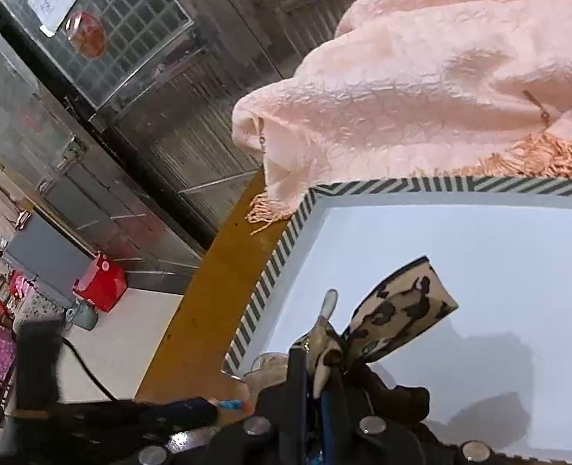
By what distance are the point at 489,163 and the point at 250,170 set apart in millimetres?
861

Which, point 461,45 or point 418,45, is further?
point 418,45

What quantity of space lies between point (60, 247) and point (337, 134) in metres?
2.906

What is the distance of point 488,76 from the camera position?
11.87 inches

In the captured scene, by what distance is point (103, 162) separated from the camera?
1.203m

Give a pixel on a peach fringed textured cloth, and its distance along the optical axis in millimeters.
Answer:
[510,81], 280 millimeters

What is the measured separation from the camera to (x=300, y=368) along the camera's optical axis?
0.106m

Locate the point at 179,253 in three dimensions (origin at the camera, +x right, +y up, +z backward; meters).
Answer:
(-0.567, -0.100, -1.707)

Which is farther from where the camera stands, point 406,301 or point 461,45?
point 461,45

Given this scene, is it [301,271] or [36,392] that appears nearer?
[36,392]

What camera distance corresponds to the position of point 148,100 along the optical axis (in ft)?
3.164

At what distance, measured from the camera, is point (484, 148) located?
0.327m

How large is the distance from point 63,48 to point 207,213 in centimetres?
93.9

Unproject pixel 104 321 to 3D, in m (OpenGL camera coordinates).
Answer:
(-1.482, -0.669, -2.338)

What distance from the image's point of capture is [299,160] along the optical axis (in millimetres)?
428

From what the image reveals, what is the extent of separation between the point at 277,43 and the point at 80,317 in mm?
2639

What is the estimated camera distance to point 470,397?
18.4cm

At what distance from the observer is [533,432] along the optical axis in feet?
0.465

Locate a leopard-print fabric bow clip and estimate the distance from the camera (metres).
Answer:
(396, 314), 0.116 metres
